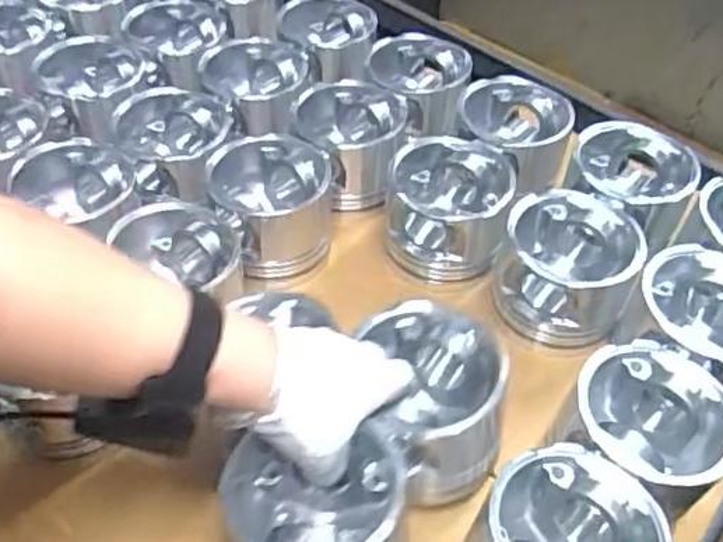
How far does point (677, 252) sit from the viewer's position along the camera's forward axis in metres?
0.663

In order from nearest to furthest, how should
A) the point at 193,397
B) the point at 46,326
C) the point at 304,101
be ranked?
the point at 46,326 → the point at 193,397 → the point at 304,101

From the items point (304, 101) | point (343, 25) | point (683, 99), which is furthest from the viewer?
point (683, 99)

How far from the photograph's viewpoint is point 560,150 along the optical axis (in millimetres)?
740

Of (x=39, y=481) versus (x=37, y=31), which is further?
(x=37, y=31)

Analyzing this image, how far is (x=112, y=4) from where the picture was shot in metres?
0.901

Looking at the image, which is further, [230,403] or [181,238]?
[181,238]

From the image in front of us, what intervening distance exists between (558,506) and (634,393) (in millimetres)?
118

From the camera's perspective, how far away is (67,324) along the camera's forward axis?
1.222ft

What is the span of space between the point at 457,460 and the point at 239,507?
15.3 cm

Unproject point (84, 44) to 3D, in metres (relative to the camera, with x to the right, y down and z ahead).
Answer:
(-0.293, -0.240, 0.820)

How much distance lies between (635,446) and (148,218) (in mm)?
420

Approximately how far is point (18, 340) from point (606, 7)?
63.49 inches

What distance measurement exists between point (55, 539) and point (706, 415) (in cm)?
48.0

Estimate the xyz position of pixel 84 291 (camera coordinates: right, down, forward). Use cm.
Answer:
(-13.5, 1.0, 37.7)

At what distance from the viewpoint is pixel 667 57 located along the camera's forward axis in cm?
171.2

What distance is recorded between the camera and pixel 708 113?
5.717 ft

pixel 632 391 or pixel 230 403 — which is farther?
pixel 632 391

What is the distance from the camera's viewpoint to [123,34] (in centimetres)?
83.0

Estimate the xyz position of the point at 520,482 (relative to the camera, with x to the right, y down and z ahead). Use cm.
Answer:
(10.8, 14.4, 53.5)

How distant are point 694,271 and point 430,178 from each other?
0.248m

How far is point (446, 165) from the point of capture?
0.740 meters

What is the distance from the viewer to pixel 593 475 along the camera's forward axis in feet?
1.711
